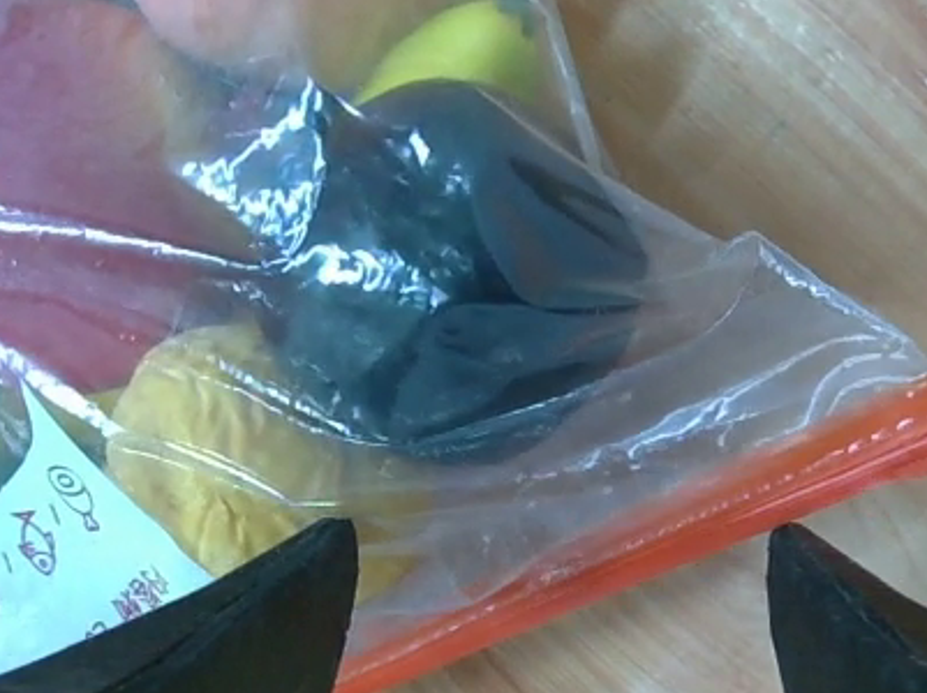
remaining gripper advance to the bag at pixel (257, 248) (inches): 1.6
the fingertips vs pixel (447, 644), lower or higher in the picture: higher
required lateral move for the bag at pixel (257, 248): left
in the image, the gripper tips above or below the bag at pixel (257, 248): below
